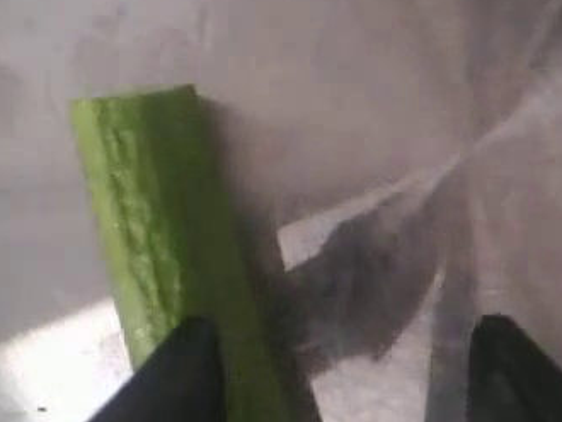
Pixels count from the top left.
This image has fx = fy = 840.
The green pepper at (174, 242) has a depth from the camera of 0.15 metres.
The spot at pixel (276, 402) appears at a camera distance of 0.16 metres.
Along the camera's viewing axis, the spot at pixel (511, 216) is 0.16 metres out.
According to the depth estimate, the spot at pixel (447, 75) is 0.16 metres from the camera.
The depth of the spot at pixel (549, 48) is 0.16 metres.
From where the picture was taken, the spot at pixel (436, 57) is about 0.16 metres away.
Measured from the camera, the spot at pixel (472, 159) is 0.16 metres away.
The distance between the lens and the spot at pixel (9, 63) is 0.17 metres.
